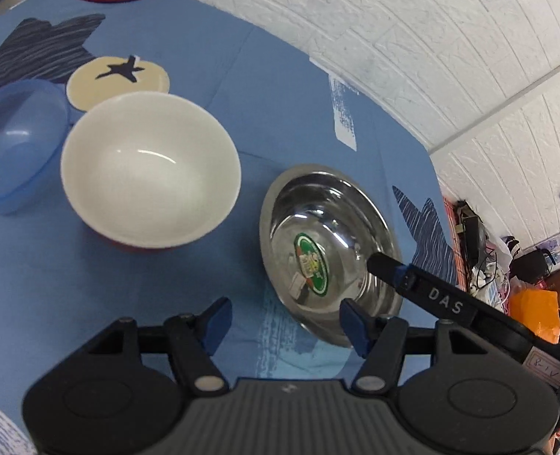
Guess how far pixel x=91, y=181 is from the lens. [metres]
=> 0.139 metres
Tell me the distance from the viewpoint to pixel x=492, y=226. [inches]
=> 31.8 inches
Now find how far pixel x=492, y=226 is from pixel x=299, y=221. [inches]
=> 38.0 inches
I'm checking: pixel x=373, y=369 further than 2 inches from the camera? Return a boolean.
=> True
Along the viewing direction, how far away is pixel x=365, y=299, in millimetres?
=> 227 millimetres
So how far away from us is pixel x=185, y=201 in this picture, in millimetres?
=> 184 millimetres
